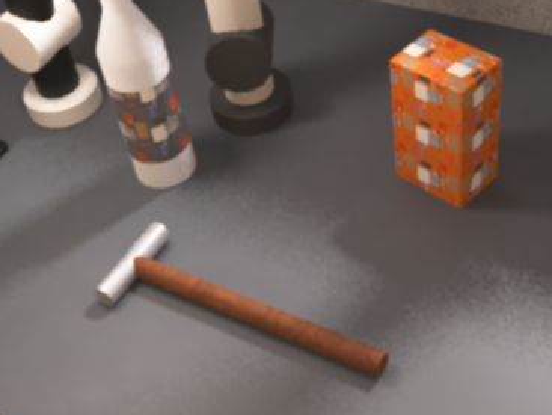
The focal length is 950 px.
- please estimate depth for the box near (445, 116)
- Approximately 101.0 centimetres
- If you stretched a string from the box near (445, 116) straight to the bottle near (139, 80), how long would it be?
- Approximately 33.7 centimetres
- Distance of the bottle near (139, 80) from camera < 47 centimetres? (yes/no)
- No
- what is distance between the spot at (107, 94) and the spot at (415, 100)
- Approximately 48.7 centimetres
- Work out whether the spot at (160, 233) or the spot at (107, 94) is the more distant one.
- The spot at (107, 94)
